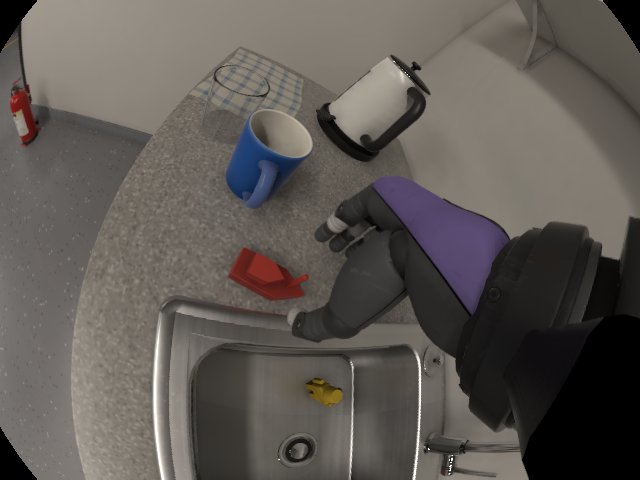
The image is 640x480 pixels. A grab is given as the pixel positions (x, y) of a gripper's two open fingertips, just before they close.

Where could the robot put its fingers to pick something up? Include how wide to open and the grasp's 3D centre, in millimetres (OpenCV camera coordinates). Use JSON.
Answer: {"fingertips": [[318, 406], [328, 375]], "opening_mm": 64, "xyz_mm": [7, 274, 341]}

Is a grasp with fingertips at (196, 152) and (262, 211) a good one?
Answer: No

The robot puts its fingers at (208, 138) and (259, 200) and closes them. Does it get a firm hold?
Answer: No

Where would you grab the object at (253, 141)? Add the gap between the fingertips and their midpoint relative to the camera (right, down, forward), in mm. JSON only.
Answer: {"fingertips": [[236, 130], [293, 180]], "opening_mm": 90, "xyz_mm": [-62, -95, 231]}

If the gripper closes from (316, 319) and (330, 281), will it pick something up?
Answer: No

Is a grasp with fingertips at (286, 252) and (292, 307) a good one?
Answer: Yes

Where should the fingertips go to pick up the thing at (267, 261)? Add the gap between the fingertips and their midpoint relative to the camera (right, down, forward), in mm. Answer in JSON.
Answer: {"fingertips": [[238, 290], [304, 271]], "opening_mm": 79, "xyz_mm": [-47, 41, 222]}

